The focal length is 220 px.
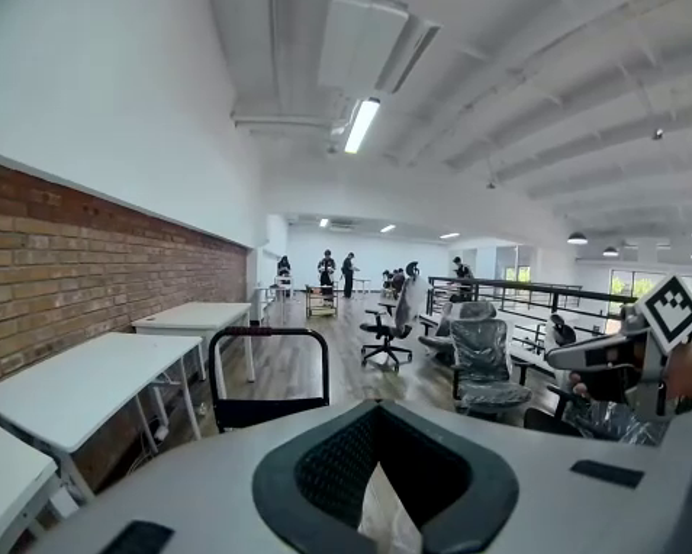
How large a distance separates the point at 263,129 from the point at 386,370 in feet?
11.835

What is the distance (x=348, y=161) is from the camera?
408.4cm

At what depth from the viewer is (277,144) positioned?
11.596ft

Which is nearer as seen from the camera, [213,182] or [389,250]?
[213,182]

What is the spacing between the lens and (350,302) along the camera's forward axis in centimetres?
517.5

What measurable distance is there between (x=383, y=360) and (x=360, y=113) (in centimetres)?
287.5

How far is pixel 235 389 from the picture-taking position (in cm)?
174.6

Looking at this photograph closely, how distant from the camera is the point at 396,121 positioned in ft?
9.800

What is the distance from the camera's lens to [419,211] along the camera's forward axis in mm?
4275

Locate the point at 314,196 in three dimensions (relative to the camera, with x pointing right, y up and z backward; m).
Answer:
(-0.609, 1.507, -4.021)

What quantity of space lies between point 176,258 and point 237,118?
1727 millimetres

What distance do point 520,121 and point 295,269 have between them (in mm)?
5433

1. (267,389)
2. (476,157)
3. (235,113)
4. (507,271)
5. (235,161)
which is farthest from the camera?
(507,271)

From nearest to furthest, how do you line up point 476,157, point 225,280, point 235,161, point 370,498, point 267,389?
point 370,498 → point 267,389 → point 235,161 → point 225,280 → point 476,157

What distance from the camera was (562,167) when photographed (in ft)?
9.637

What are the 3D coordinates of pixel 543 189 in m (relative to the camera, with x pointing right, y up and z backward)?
(4.522, 2.205, -3.786)

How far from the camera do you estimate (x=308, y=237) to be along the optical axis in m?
5.491

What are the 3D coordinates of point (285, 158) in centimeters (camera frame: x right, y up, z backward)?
(-118.5, 225.1, -393.2)

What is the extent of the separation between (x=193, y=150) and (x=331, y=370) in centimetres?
240.2

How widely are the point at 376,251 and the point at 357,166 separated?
7.317ft

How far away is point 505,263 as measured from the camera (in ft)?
14.493

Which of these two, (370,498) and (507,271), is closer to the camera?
(370,498)

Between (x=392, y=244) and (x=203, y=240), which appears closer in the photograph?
(x=203, y=240)
